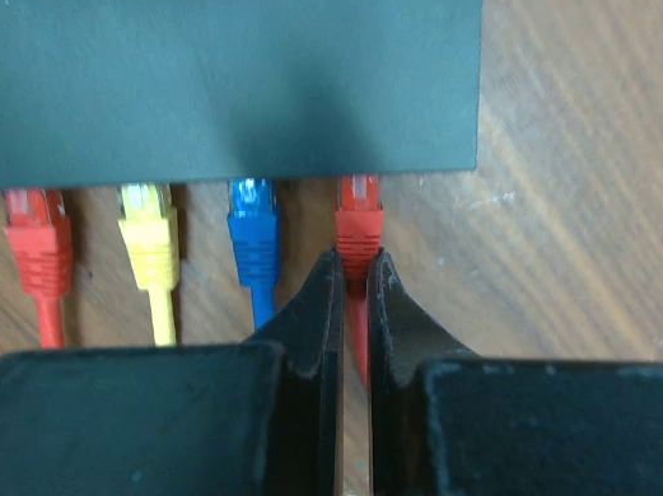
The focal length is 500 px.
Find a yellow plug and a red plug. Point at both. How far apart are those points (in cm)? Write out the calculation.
Yellow plug: at (148, 225), depth: about 13.3 cm
Red plug: at (37, 229), depth: about 13.1 cm
Difference across the image: about 2.9 cm
Depth difference = 13.3 - 13.1 = 0.2 cm
Total distance = sqrt(difference across the image^2 + depth difference^2) = sqrt(2.9^2 + 0.2^2) = 2.9 cm
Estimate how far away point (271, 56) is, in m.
0.113
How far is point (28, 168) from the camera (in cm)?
11.6
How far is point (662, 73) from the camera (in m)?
0.146
